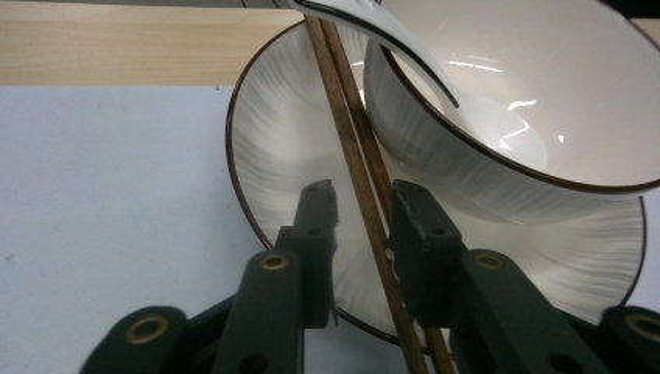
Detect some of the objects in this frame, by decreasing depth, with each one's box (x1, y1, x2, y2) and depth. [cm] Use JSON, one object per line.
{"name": "white plate", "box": [226, 25, 646, 335], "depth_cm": 15.7}
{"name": "white ceramic bowl", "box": [364, 0, 660, 223], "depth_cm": 14.4}
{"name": "brown wooden chopstick", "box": [305, 16, 428, 374], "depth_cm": 9.9}
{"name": "brown wooden chopstick", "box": [321, 20, 455, 374], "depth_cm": 9.9}

